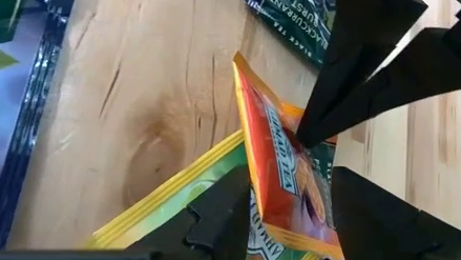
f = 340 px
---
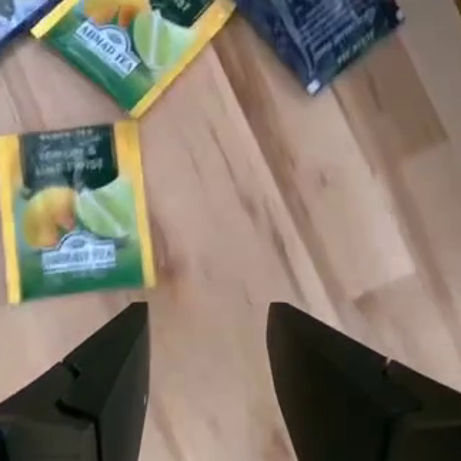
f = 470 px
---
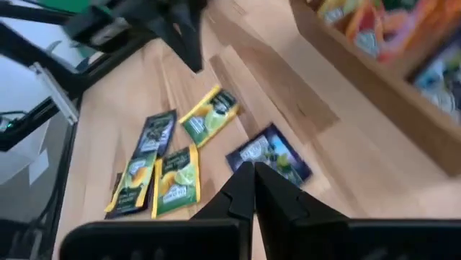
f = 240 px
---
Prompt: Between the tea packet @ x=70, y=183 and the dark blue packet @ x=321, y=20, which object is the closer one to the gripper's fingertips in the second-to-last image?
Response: The tea packet.

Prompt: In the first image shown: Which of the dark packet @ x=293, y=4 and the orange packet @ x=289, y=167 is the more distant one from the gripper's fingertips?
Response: The dark packet.

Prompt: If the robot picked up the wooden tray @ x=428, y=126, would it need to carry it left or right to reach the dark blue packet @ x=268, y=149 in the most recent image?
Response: Left.

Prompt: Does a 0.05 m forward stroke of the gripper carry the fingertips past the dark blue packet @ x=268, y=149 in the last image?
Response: Nope.

